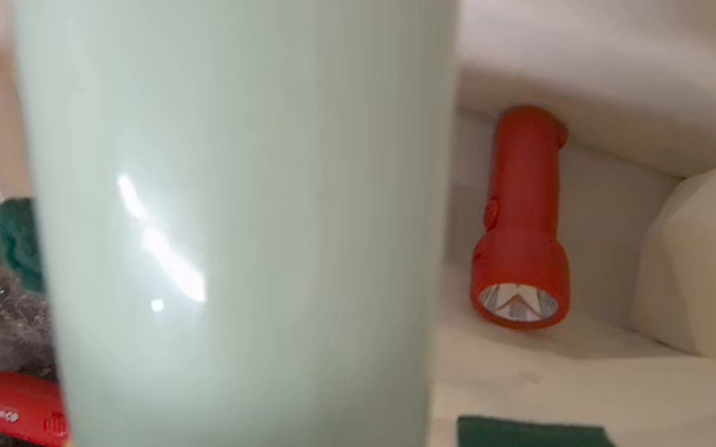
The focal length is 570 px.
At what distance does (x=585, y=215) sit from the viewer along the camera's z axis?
1.212 feet

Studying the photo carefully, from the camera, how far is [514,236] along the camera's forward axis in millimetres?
307

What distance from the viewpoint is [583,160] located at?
1.221 ft

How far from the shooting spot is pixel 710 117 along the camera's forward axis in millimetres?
304

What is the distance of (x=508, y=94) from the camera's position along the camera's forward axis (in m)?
0.356

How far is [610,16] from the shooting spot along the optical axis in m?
0.281

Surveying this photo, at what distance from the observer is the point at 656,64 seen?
0.970 feet
